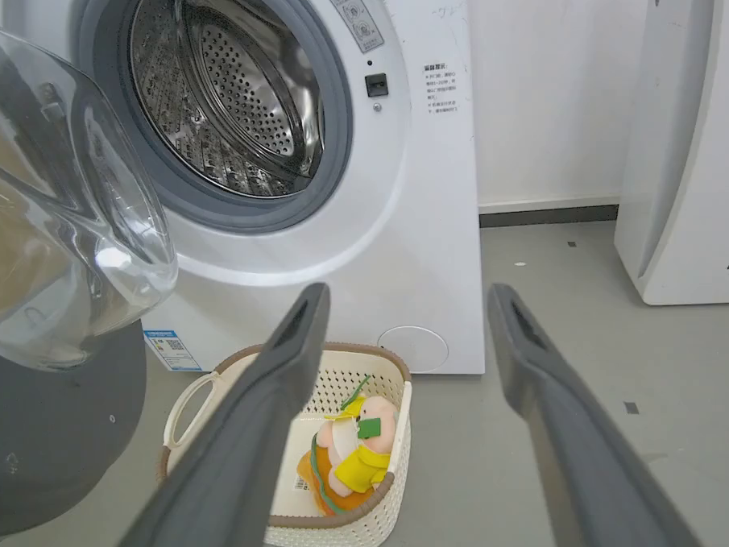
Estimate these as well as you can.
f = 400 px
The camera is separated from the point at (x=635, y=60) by 28.4in.
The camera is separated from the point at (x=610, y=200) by 35.4in.
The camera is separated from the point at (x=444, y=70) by 14.7in.
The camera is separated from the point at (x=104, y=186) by 12.9in.
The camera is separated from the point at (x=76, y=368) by 11.5in.
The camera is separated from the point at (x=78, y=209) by 11.6in.
